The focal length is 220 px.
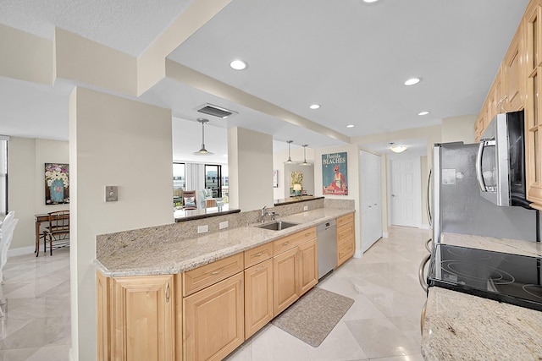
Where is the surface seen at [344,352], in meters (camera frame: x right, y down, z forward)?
(0.63, 1.49, 1.87)

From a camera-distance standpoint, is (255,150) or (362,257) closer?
(255,150)

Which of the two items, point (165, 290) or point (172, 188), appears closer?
point (165, 290)

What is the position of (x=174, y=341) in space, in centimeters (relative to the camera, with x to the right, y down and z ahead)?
(-65, 108, 146)

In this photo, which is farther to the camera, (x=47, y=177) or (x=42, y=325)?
(x=47, y=177)

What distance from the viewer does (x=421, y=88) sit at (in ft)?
6.91

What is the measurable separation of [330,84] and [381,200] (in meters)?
4.28

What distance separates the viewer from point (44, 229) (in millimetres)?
4590

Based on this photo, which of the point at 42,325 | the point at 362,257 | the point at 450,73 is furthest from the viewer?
the point at 362,257

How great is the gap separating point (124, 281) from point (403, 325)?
2563mm

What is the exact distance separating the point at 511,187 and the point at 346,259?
10.4 feet

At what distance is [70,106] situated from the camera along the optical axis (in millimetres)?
1780

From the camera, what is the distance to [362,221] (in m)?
4.27

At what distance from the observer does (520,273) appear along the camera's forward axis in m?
1.14

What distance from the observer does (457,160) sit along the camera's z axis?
78.7 inches

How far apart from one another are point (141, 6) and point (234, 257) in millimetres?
1840

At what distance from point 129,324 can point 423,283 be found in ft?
6.66

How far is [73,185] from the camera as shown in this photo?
65.4 inches

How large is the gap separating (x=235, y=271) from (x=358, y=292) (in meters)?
1.89

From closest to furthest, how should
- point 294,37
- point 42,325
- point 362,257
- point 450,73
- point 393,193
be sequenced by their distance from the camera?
1. point 294,37
2. point 450,73
3. point 42,325
4. point 362,257
5. point 393,193

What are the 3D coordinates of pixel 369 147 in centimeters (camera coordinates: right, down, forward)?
(209, -70, 460)

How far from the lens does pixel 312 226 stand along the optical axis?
2.91m

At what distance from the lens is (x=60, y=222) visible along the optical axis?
16.0 feet
